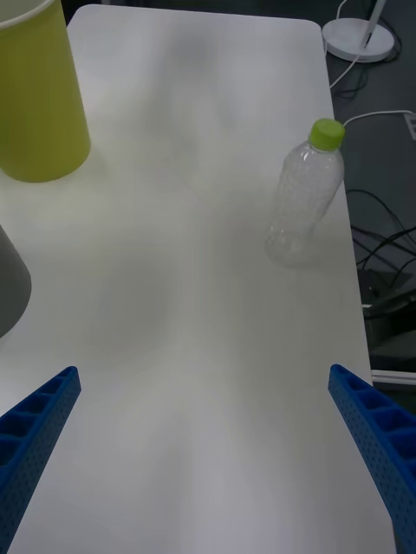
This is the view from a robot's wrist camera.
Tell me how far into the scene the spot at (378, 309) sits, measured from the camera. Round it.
0.78 m
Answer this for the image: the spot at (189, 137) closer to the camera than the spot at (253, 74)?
Yes
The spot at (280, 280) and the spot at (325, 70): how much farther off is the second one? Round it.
0.26 m
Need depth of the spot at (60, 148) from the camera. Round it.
0.52 m
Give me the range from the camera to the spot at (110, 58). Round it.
0.73 m
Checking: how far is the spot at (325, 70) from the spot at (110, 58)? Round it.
0.47 m
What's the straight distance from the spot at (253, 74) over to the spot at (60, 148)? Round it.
0.45 m
